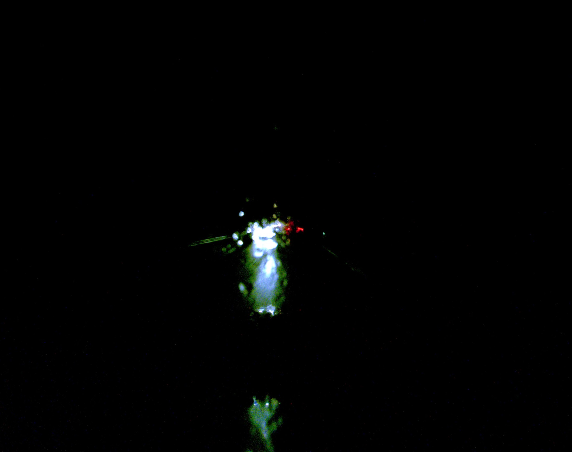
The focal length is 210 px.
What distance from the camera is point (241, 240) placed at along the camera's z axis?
74.5ft

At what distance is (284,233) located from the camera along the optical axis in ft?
102

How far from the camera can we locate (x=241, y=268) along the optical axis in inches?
289

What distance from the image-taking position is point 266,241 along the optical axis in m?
25.6

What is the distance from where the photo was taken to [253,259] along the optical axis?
362 inches

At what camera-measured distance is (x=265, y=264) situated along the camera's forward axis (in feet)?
26.2

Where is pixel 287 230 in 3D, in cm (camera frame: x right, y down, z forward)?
(-41, 81, 3128)

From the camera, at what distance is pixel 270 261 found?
8829mm

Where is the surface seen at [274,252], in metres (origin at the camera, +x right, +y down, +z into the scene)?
(-0.87, 1.49, 11.77)

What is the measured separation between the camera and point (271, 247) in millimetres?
14221

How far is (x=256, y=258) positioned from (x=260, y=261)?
88 cm

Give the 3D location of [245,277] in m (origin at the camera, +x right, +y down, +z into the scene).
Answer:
(-1.34, 1.56, 6.47)

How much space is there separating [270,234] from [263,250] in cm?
1362

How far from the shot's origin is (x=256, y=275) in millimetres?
6483
